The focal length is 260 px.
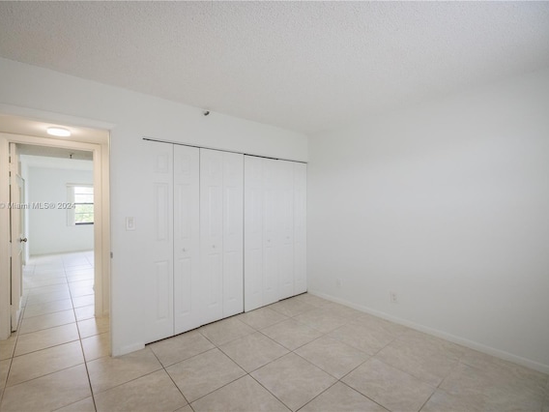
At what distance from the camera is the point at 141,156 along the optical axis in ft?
8.22

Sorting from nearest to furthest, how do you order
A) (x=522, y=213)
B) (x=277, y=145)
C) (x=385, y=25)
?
(x=385, y=25), (x=522, y=213), (x=277, y=145)

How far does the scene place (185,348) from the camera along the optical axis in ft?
8.33

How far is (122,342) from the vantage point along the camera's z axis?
7.84 ft

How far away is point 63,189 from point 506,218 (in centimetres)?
977

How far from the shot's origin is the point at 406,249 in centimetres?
313

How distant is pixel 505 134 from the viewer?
249 cm

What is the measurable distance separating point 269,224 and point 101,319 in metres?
2.50

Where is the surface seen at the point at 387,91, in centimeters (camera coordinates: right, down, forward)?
(112, -115, 264)

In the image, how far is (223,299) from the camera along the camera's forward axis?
321 centimetres

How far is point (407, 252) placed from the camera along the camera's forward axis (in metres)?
3.12

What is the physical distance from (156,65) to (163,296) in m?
2.21

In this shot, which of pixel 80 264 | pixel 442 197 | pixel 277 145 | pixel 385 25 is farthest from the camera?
pixel 80 264

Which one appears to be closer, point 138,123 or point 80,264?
point 138,123

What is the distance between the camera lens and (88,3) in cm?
139

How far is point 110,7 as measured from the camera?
1422mm

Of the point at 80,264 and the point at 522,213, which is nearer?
the point at 522,213

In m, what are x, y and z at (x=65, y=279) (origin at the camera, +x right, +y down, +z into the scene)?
(-4.03, 1.42, 4.74)

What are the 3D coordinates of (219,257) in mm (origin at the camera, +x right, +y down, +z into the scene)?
(-690, 644, 3180)

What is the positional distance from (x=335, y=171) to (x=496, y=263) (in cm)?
203

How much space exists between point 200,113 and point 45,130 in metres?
1.55

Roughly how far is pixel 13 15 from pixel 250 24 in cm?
141

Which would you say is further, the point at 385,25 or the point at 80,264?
the point at 80,264
